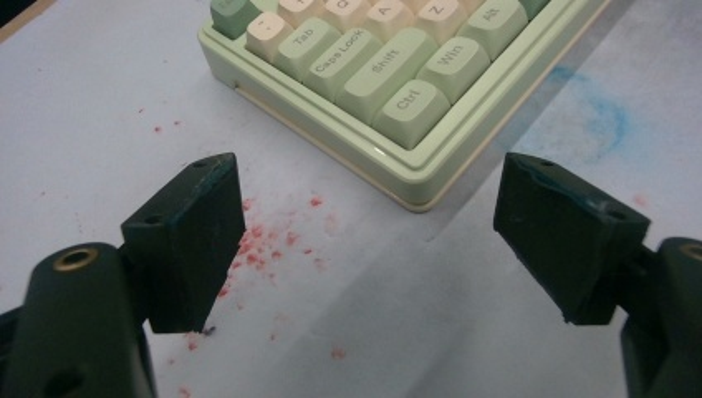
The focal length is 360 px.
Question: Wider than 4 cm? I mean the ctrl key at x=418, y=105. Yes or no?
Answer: no

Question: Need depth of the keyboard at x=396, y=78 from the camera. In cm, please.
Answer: 12.8 cm

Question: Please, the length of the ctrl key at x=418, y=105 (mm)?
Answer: 23 mm

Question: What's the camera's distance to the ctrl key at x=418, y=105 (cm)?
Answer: 11.9 cm

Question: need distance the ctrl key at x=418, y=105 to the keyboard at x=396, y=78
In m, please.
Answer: 0.016 m

